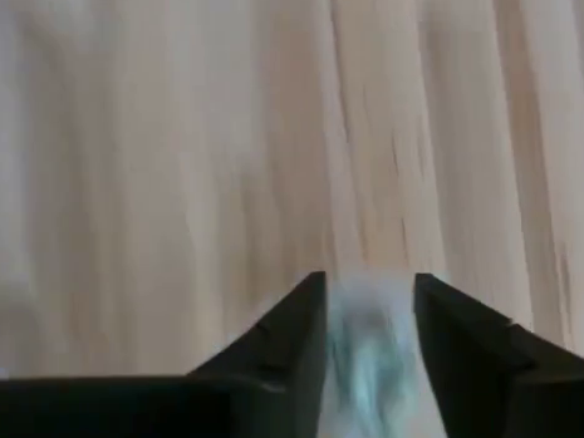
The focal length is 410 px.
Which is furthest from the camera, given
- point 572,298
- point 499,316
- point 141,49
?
point 141,49

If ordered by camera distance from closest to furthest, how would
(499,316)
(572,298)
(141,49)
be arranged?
(499,316) < (572,298) < (141,49)

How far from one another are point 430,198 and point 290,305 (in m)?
0.155

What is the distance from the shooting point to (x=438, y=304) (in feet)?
0.267

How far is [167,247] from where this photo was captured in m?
0.232

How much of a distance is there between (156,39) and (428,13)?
153 mm

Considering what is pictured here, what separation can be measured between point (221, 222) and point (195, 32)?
0.108m

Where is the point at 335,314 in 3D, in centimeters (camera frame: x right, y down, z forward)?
(2.4, 5.2, 22.0)

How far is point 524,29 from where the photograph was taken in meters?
0.212

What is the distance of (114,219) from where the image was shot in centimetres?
23.5

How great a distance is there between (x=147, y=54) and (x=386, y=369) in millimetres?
217

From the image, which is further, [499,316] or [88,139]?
[88,139]

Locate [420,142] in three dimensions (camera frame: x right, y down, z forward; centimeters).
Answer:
(7.1, -4.2, 21.8)

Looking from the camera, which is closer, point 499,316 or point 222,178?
point 499,316

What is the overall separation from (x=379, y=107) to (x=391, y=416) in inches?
6.55

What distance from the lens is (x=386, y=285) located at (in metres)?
0.218

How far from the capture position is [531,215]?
21.0cm

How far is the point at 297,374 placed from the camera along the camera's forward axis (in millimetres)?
64

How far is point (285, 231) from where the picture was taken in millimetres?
225

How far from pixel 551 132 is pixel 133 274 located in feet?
0.800

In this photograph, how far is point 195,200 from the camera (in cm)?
23.1

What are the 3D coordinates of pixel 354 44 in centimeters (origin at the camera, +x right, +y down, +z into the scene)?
(3.5, -9.7, 22.3)
